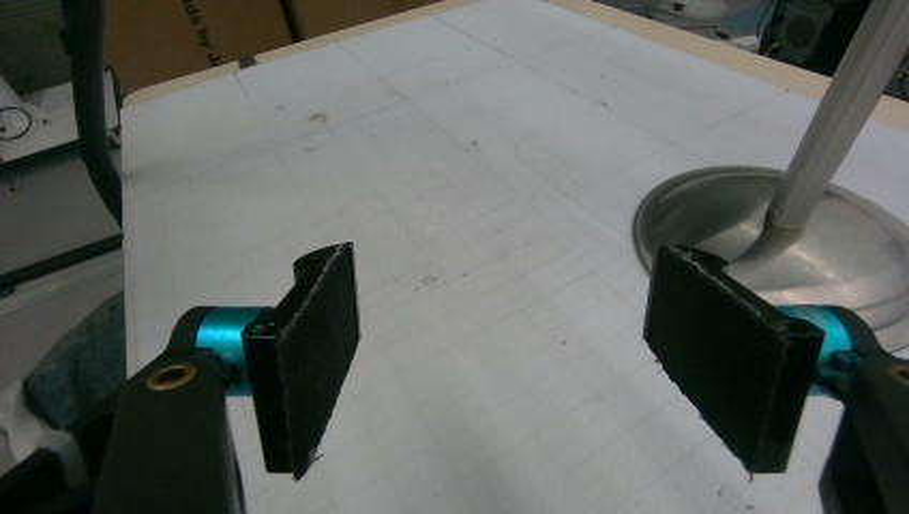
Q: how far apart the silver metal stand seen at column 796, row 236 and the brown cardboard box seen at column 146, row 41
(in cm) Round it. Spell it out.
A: One hundred seventy-two centimetres.
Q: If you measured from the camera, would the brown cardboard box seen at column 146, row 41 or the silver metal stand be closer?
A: The silver metal stand.
